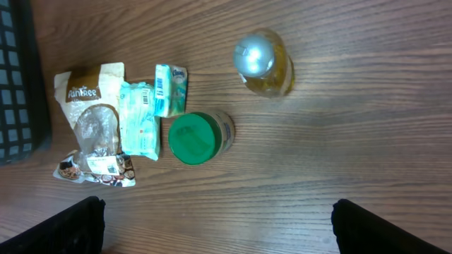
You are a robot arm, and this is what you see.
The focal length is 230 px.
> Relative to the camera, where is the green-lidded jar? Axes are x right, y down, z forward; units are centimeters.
(-2.7, 1.1, 27.9)
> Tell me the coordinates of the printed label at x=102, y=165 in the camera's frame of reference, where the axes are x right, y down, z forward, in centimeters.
(-21.7, 7.1, 40.7)
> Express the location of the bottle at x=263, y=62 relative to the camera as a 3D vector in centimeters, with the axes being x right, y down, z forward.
(2.9, -4.7, 16.8)
